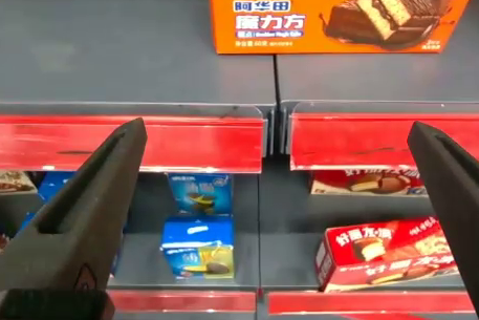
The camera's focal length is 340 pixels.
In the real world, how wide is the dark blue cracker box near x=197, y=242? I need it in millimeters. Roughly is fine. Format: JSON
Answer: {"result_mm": 98}
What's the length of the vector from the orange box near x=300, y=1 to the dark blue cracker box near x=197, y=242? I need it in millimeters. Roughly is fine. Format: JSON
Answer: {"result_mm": 354}
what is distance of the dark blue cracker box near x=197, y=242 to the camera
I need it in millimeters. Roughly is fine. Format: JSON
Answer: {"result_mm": 473}
